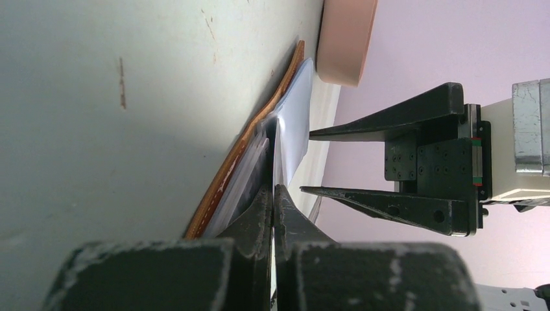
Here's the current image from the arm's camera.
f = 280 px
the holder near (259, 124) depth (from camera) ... 5.7 in
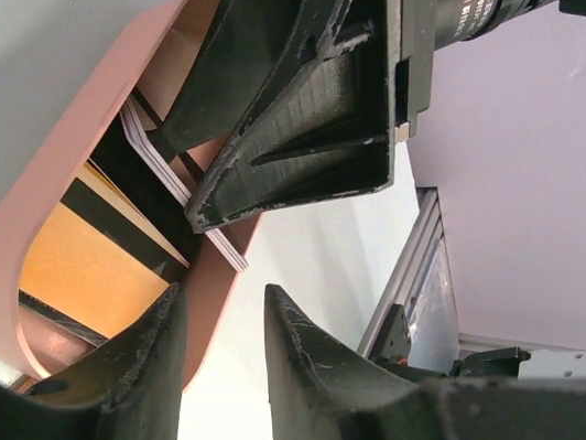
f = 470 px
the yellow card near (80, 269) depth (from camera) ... 7.0 in
